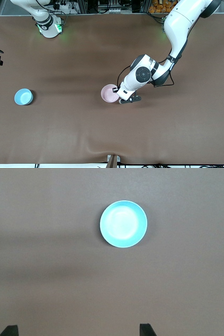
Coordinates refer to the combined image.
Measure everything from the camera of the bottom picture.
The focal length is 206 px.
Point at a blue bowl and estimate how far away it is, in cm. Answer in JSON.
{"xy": [123, 224], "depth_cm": 54.8}
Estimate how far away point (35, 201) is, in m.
0.55
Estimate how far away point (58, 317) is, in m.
0.62
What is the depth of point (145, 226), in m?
0.53
